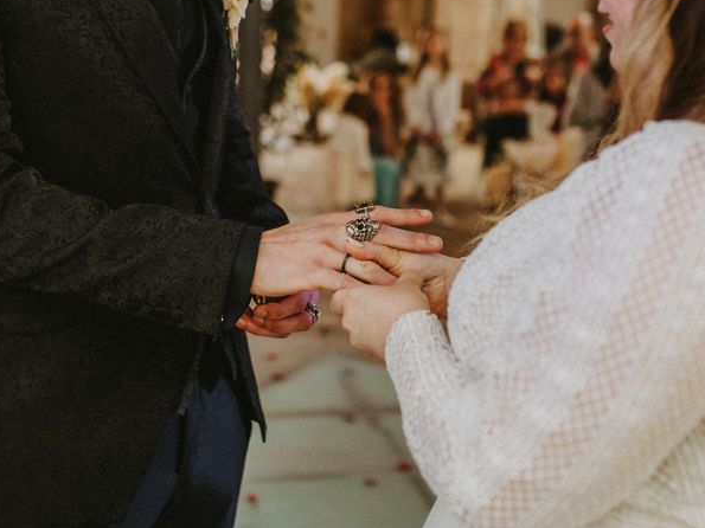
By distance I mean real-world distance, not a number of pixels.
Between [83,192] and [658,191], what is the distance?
857 millimetres

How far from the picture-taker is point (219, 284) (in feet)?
4.07

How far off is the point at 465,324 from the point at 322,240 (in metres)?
0.36

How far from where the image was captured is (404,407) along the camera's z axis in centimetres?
103

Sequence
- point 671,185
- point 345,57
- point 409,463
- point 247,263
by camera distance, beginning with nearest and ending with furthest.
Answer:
point 671,185, point 247,263, point 409,463, point 345,57

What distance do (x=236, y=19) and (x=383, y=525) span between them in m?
2.33

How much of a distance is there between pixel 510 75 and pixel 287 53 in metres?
2.26

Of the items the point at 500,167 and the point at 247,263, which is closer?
the point at 247,263

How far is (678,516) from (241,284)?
2.13 feet

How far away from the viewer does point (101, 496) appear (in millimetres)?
1401

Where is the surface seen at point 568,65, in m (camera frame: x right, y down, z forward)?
(2.36, -2.17, 9.64)

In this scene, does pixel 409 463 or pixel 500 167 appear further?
pixel 500 167

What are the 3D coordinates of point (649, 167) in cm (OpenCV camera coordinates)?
(30, -10, 89)

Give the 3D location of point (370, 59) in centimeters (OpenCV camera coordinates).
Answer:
(21, -244, 1049)

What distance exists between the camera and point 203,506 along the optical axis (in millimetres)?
1676

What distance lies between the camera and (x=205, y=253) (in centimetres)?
124

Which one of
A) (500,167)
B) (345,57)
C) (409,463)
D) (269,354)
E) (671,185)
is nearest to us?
(671,185)

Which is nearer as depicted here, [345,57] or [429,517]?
[429,517]

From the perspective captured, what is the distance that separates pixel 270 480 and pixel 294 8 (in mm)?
5916

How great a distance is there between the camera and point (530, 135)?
8.86 meters

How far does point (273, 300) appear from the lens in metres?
1.54

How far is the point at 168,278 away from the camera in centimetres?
123

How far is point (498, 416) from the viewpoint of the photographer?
93cm
